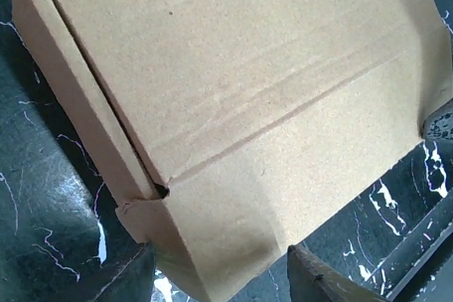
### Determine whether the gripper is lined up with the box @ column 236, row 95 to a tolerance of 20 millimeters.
No.

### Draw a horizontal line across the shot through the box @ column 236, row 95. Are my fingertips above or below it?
Below.

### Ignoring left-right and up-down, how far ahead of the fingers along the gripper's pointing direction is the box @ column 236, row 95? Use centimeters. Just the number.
3.8

